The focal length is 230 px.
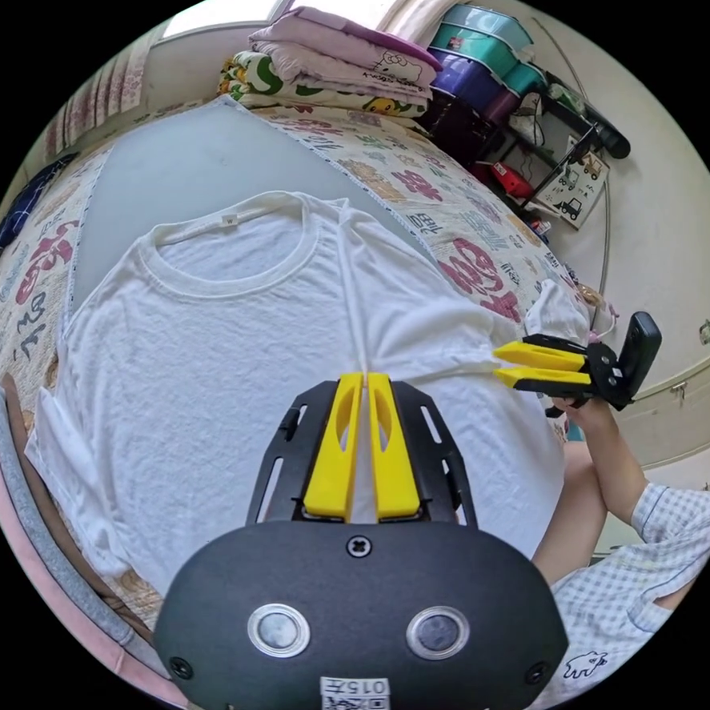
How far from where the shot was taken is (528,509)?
0.22 m

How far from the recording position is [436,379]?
249 millimetres

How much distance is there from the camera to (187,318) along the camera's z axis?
0.611 ft

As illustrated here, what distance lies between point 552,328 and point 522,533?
18.44 inches

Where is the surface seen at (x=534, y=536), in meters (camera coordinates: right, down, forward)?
(0.285, 0.284, 0.209)

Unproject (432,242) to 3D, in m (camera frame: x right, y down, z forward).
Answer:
(0.152, -0.225, 0.403)

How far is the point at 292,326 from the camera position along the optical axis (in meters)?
0.22

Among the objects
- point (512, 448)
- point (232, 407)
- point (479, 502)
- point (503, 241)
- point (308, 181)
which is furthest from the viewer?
point (503, 241)

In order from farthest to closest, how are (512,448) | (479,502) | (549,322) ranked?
(549,322), (512,448), (479,502)

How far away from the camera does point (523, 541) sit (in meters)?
0.20

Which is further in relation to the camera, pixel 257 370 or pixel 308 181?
pixel 308 181

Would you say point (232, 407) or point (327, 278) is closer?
point (232, 407)

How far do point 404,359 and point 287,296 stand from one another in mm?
143

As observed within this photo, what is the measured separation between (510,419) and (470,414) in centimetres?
9.0

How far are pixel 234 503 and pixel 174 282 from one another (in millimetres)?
229

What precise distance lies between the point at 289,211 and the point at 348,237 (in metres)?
0.10

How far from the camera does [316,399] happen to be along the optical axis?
99 millimetres

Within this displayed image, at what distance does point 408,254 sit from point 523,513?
0.41 m

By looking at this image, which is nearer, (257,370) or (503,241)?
(257,370)

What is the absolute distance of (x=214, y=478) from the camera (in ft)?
0.48

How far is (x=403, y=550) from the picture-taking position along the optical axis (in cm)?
4.1

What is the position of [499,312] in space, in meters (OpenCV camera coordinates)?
(0.295, -0.091, 0.400)

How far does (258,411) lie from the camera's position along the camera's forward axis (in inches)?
7.03
